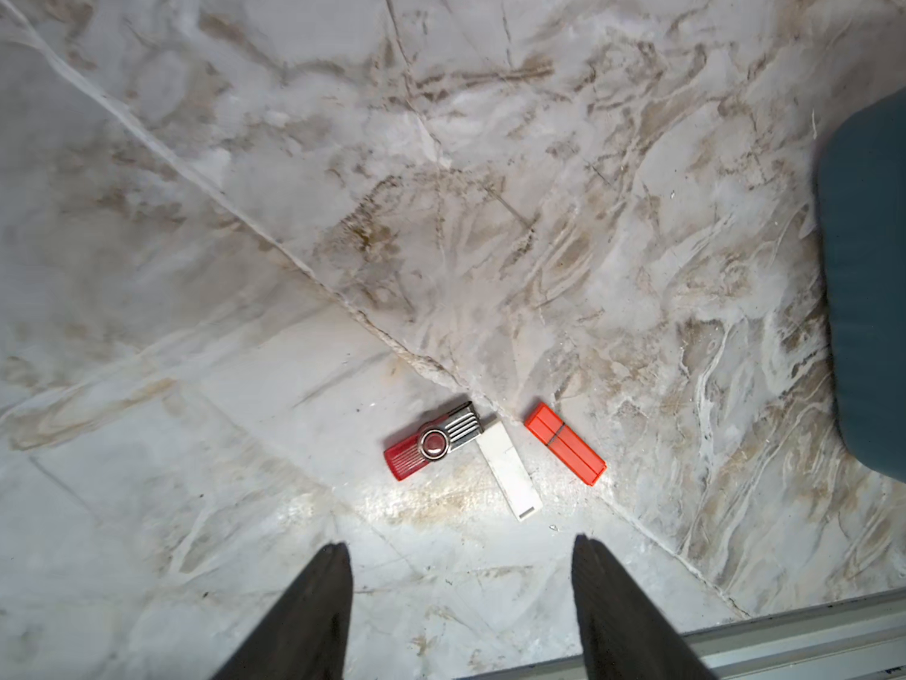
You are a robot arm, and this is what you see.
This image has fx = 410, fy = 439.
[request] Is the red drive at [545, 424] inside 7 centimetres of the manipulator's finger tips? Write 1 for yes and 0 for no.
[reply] 0
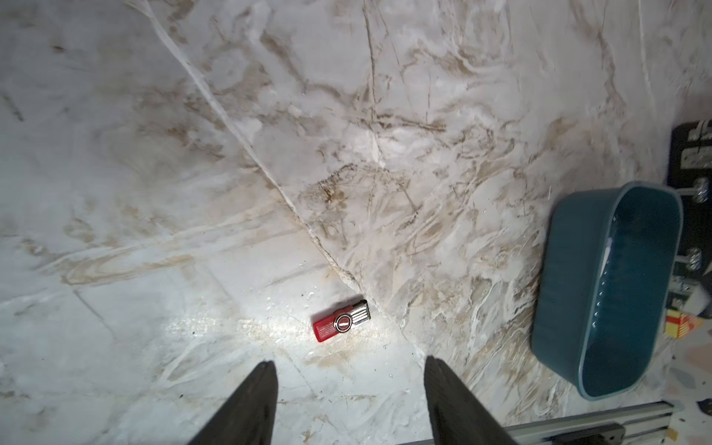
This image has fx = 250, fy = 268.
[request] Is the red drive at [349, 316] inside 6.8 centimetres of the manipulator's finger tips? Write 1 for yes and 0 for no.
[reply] 0
